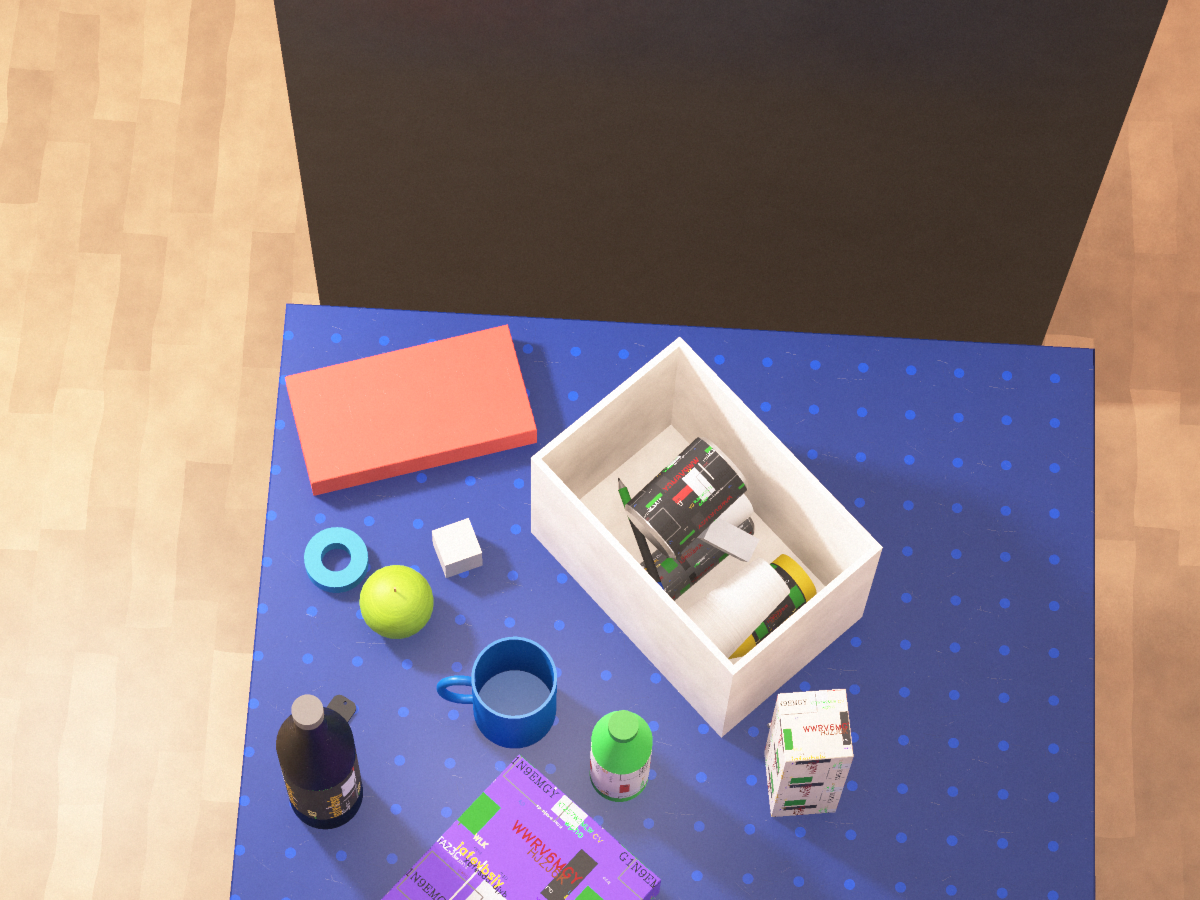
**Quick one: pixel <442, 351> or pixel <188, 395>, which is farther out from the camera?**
pixel <188, 395>

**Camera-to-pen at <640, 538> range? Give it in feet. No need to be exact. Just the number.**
11

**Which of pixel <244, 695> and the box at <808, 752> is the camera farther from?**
pixel <244, 695>

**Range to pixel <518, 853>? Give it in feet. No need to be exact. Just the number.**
11

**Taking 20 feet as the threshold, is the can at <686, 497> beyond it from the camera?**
No.

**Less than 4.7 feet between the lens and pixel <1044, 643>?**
No.

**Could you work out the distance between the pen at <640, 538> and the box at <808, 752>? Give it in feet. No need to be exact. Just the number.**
1

